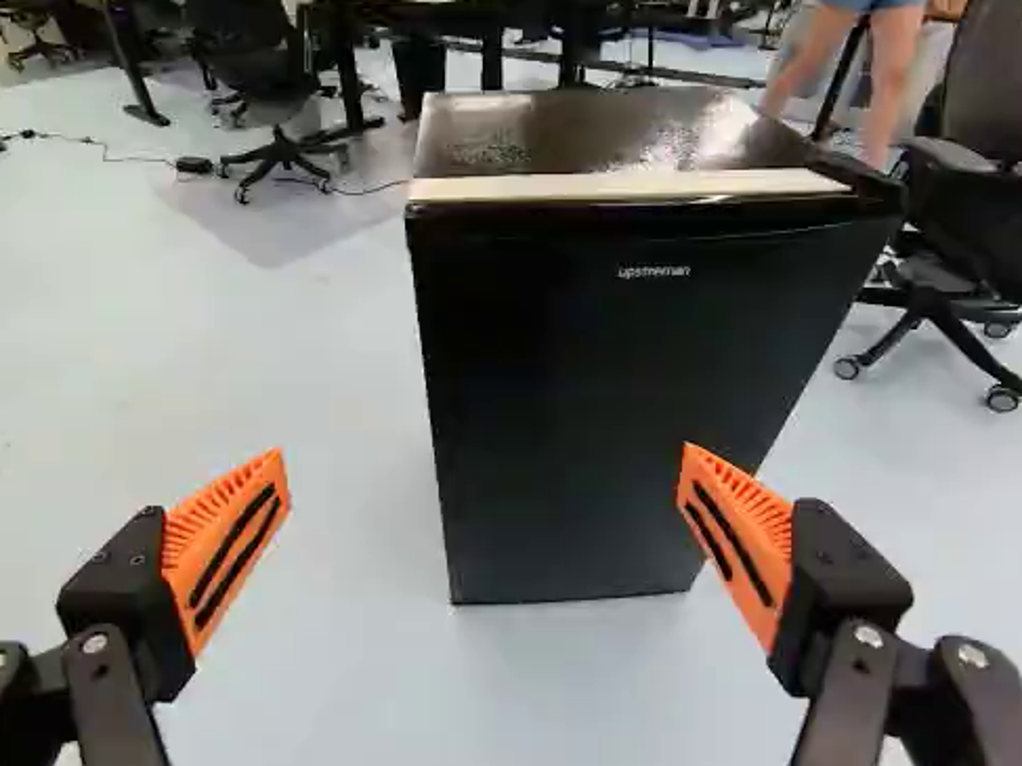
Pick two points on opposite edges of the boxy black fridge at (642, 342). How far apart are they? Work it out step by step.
Real span ~ 45.1 cm
Endpoints: (422, 350), (833, 336)
Apparent span = sqrt((833 - 422)**2 + (350 - 336)**2) = 411 px
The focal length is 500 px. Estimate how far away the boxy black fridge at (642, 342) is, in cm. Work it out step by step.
Distance = focal length * real span / apparent span = 500 * 45.1 / 411 = 54.9 cm
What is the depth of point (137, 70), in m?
2.942
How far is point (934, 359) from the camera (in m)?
1.448
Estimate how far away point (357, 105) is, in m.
2.871
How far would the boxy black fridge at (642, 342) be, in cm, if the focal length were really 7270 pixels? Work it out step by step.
Distance = focal length * real span / apparent span = 7270 * 45.1 / 411 = 797.8 cm
